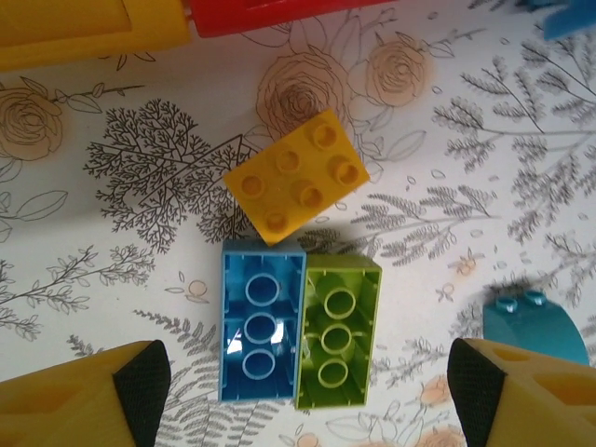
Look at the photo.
In top-left-origin pixel coordinates, would checking whether the y of the blue lego located at (x=261, y=321) exceeds the y of the yellow lego located at (x=298, y=177) return true? Return JSON. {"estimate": "yes"}
Suppose the photo is turned upside down. Does the green lego located at (x=337, y=331) end up nearer the bottom than the yellow lego located at (x=298, y=177)? Return JSON. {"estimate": "no"}
